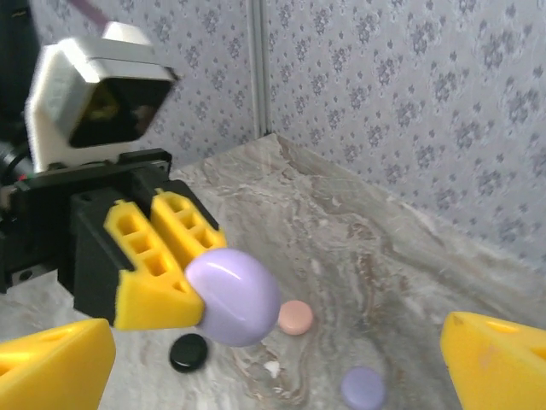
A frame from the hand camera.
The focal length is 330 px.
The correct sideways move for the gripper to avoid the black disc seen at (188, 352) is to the right.
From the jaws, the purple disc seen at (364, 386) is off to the right as seen in the photo.
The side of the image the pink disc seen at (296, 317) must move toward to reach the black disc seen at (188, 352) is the left.
